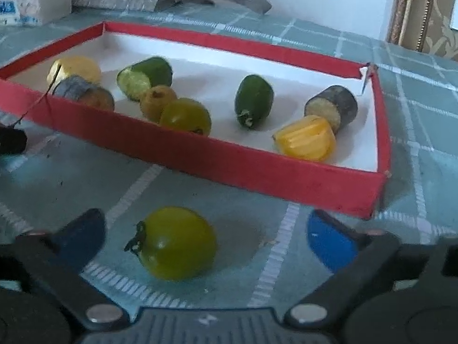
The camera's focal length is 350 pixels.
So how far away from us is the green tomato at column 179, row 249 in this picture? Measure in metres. 0.141
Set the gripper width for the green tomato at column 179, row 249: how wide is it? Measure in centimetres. 3.6
